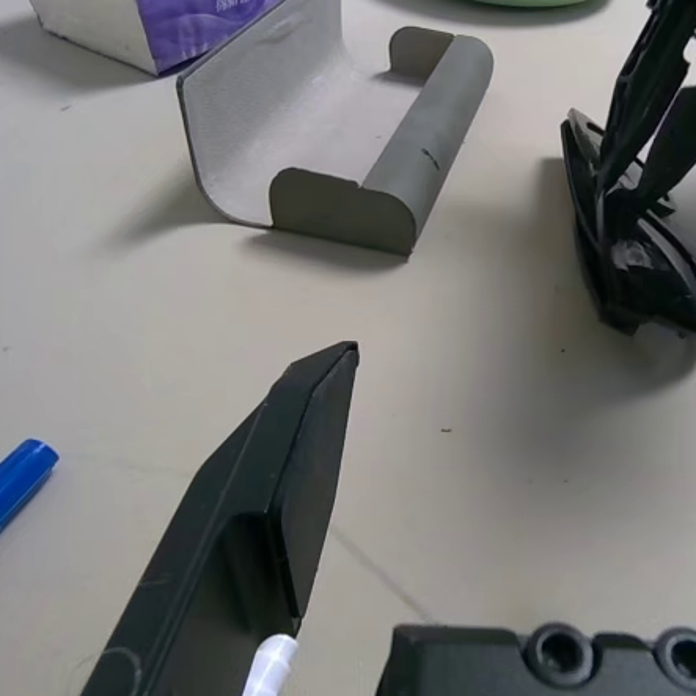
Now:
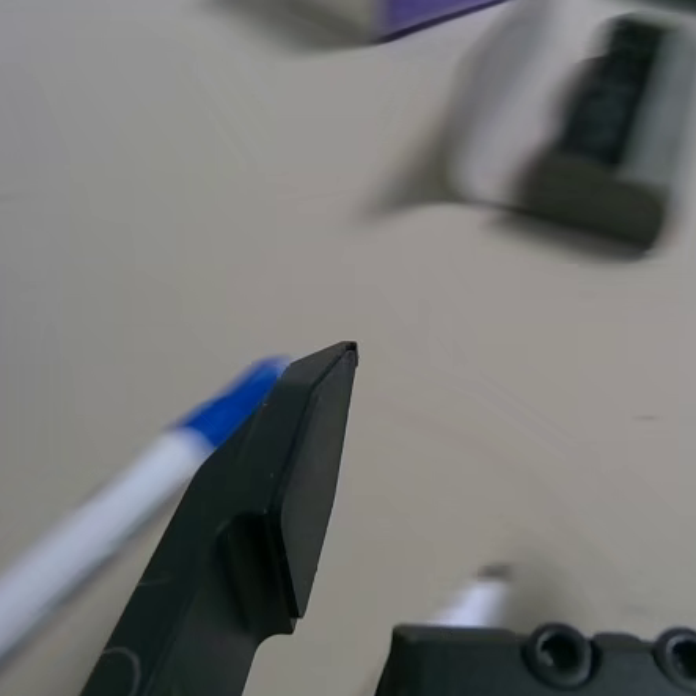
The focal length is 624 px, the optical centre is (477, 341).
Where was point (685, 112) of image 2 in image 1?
[454, 120]
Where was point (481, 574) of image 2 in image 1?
hidden
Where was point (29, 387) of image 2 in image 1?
out of view
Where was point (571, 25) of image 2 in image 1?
[350, 46]
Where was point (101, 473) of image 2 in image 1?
out of view
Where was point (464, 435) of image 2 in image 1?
hidden
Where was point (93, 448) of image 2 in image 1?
out of view
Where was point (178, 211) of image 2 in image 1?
out of view
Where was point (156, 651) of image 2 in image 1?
on the gripper
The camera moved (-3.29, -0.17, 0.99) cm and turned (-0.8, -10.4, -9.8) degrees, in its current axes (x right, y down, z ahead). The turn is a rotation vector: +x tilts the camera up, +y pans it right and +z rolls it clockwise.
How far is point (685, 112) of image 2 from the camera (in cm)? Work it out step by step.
Match in image 1: (454, 120)
Lens distortion: small
With the camera's turn undone = (454, 120) rotated by (0.8, 10.4, 9.8) degrees = (607, 116)
Disparity in x = 607 - 685 = -78 px
Pixels from centre = 607 - 477 = 130 px
Depth = (focal length × move right - pixels from centre × move ahead) / disparity = (624 × (-3.29) - 130 × 0.99) / (-78) = (-2052.96 - 128.7) / (-78) = -2181.66 / (-78) = 28.0 cm
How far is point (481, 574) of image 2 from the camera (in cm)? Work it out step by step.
Match in image 1: hidden, so can't triangulate
Depth by eye ≈ 15.8 cm
